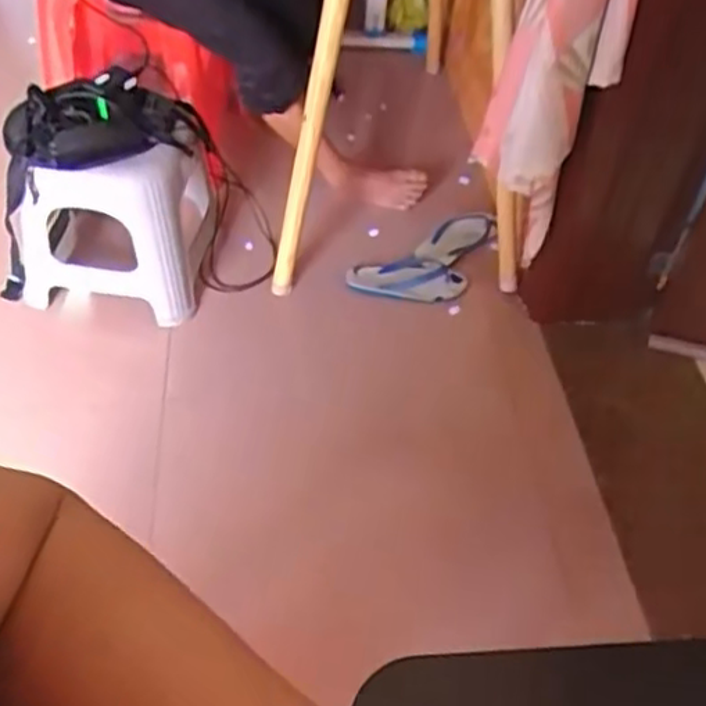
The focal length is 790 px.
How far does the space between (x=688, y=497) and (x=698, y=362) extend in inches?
11.79

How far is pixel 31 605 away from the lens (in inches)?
11.17

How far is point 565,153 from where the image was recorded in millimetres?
1189

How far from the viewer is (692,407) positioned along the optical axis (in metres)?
1.410

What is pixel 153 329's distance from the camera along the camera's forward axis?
1460mm

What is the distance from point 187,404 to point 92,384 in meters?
0.251

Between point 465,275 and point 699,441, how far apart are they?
54.0 cm

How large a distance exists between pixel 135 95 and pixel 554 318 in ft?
3.040

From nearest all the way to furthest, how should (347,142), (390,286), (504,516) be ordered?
(504,516) < (390,286) < (347,142)

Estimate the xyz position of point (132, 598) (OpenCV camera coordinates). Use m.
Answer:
(-0.081, 0.090, 0.299)

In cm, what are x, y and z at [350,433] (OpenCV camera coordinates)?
(-0.5, 15.6, 155.2)

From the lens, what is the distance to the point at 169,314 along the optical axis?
1409 millimetres

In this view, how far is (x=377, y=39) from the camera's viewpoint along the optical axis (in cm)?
210.0

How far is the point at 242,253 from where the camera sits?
1.588m

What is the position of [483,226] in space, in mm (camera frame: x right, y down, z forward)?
(269, -261, 1617)

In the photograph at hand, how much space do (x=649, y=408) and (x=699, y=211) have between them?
36.2cm

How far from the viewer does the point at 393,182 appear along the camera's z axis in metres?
1.701

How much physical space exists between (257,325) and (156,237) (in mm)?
293

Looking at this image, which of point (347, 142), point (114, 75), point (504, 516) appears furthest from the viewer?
point (347, 142)

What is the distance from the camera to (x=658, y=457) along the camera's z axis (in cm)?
135.1

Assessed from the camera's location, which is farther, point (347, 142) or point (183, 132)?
point (347, 142)

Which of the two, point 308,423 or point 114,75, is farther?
point 308,423

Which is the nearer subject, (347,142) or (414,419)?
(414,419)
